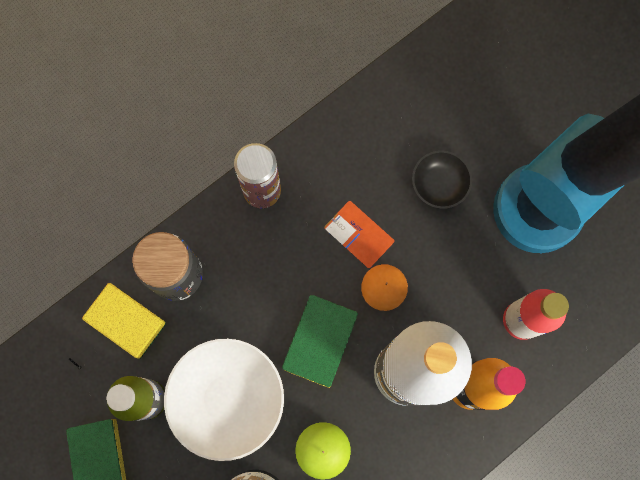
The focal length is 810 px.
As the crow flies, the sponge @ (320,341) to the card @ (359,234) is 16 centimetres.
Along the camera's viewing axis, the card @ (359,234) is 113 centimetres out.
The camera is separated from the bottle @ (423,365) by 81 centimetres.
